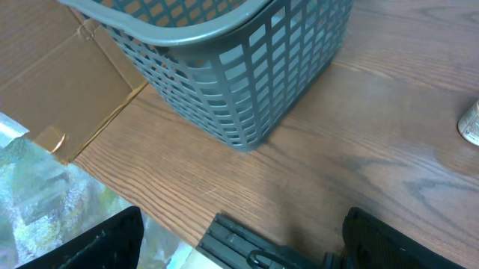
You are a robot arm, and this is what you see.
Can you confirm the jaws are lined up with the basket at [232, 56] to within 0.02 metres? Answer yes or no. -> No
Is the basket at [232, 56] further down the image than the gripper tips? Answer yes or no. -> No
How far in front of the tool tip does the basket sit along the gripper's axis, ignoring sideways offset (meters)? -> 0.178
